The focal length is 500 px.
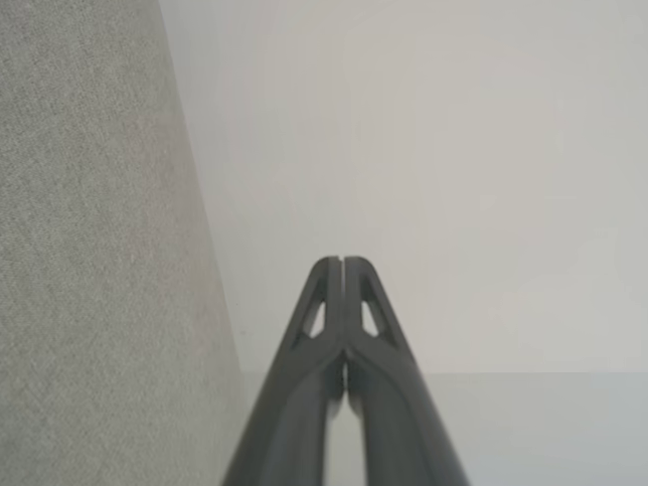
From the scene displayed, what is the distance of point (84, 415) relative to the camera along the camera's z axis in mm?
246

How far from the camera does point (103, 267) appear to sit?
0.851ft

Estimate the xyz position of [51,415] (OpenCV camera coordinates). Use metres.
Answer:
(-0.116, 0.073, 0.223)

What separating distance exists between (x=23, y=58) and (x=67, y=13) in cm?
4.3

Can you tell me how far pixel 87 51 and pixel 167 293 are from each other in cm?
16.0

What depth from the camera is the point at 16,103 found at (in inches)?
7.65

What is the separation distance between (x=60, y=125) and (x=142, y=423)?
175 mm

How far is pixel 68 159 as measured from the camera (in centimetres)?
22.8

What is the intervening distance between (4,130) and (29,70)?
3.0 cm

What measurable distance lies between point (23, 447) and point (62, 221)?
9.2 cm

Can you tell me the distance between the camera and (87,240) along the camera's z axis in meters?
0.244

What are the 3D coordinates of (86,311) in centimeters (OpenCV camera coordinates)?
(-11.4, 3.2, 24.6)

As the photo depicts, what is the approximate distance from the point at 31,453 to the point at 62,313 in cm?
5.6

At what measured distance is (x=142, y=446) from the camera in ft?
0.990

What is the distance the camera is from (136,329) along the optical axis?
0.294m

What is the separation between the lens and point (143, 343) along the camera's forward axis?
0.302m

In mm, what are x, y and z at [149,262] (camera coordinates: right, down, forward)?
(-106, 11, 310)

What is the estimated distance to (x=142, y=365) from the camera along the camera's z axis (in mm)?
302
